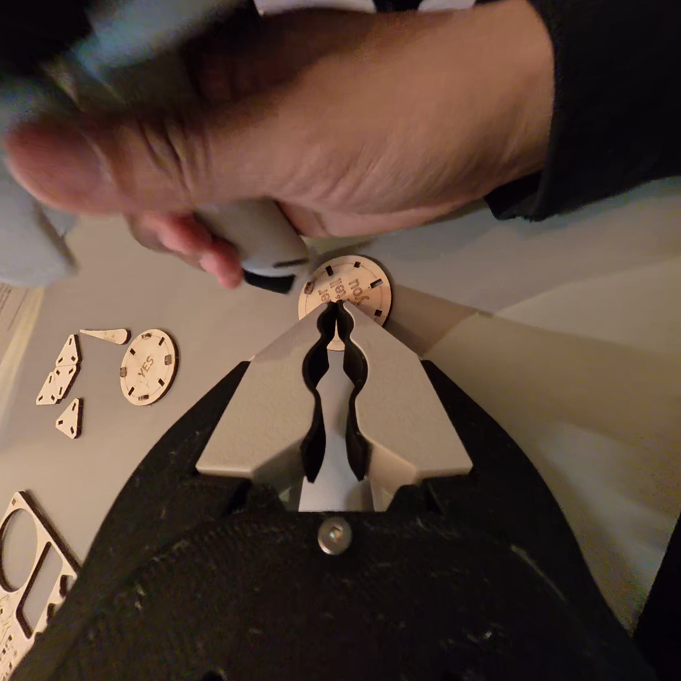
Question: Depth estimate for the surface at 224,170, please. [cm] Leave out the unit.
Answer: 7.1

Question: Is the wooden disc @ 344,291 more distant from the camera than 10 cm?
Answer: yes

Question: Which has the larger depth value, the surface at 111,197 or the counter @ 221,320?
Answer: counter @ 221,320

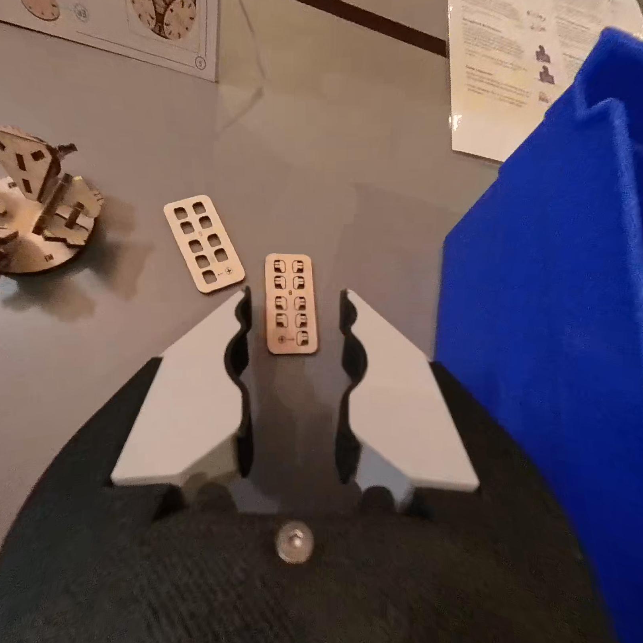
Question: Depth estimate for the small wood card @ 290,304, please. [cm] Leave out the unit.
Answer: 16.5

Question: Is the blue plastic bin @ 577,310 more distant from the camera than 5 cm?
Answer: yes

Question: Which has the larger depth value, the surface at 551,415 or the surface at 616,565?
Answer: surface at 551,415

